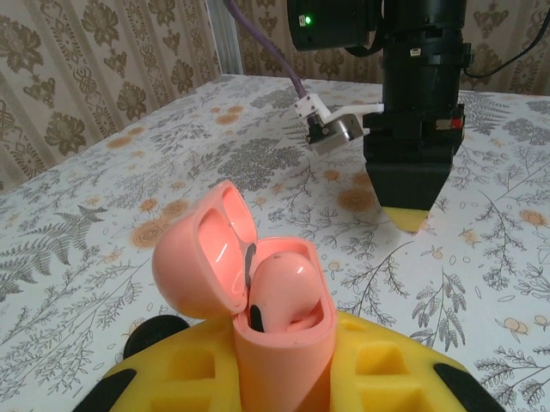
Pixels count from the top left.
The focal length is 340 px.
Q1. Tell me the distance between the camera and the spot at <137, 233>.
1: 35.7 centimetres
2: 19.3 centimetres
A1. 1

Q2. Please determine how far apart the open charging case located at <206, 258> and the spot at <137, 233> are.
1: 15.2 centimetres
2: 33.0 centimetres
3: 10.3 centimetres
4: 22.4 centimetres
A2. 2

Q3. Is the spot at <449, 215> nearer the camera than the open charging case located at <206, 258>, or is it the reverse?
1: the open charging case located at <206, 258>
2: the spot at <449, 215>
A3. 1

